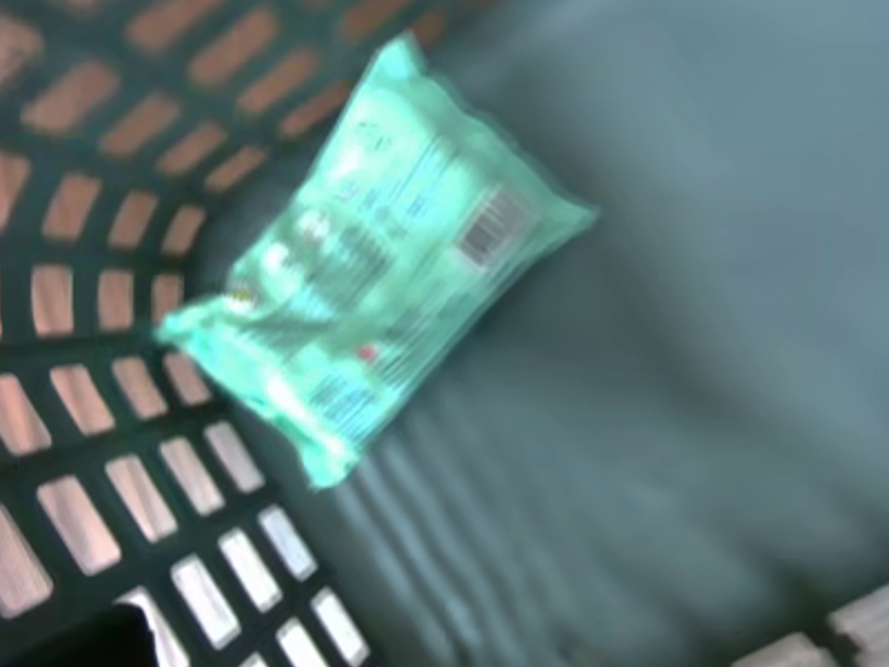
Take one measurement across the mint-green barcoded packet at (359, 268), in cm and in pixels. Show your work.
Physical size ≈ 12.1 cm
Endpoints: (238, 396), (494, 129)
Size in the image = √((494 - 238)² + (396 - 129)²) = 370 px
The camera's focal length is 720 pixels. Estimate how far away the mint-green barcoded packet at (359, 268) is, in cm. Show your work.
Distance from the camera = focal length × physical size / size in the image = 720 × 12.1 / 370 = 23.5 cm
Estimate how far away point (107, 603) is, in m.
0.183
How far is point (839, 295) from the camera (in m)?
0.238
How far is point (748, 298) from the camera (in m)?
0.242
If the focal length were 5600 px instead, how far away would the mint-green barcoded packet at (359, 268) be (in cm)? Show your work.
Distance from the camera = focal length × physical size / size in the image = 5600 × 12.1 / 370 = 183.1 cm
